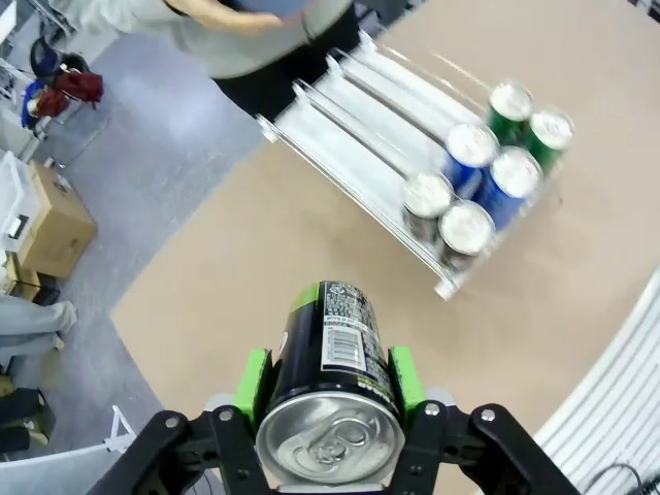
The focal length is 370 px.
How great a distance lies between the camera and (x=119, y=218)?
5.783 feet

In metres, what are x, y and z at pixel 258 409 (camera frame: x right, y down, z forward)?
(-0.024, 0.052, 0.112)

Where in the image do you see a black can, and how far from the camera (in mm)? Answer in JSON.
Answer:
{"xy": [332, 330], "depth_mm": 141}

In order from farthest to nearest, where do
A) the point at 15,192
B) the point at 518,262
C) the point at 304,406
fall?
the point at 15,192 > the point at 518,262 > the point at 304,406

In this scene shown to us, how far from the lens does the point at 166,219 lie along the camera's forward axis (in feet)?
5.510

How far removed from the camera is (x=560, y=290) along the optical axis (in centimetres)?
41.7

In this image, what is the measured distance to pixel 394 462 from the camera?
10.8cm

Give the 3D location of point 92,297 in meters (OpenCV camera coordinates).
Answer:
(-1.268, 0.249, 1.677)

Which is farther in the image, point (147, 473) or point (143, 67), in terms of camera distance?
point (143, 67)

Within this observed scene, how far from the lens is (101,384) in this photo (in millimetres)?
1544

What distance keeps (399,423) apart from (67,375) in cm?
221.2

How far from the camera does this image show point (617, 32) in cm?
46.6

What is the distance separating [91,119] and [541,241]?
8.864 feet

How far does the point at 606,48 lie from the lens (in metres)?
0.466

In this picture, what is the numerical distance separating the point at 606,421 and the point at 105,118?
2.748 m

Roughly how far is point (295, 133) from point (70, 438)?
2138 millimetres

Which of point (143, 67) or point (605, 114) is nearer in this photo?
point (605, 114)

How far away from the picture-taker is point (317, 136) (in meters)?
0.547
